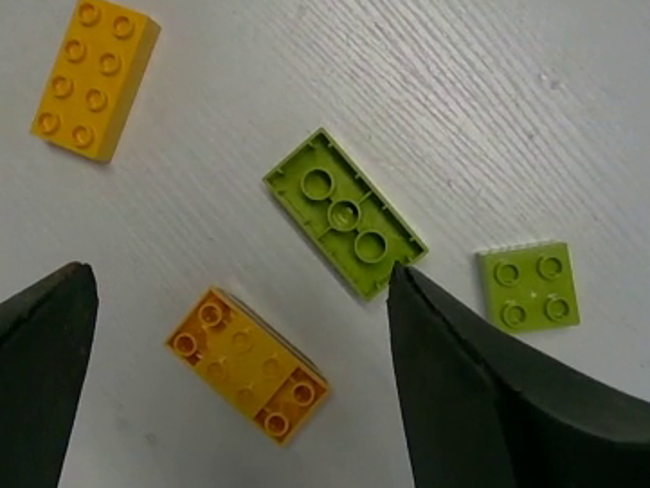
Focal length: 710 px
Q: To stop the orange lego at (108, 44) from being pushed sideways into the lime green lego at (335, 206), which side of the orange lego at (108, 44) should a stopper go on, right or left, as the camera sees it?
A: Right.
Q: If this picture were rotated 180 degrees, would the orange lego at (108, 44) end up to the left or right of the lime green lego at (335, 206)?
A: Right.
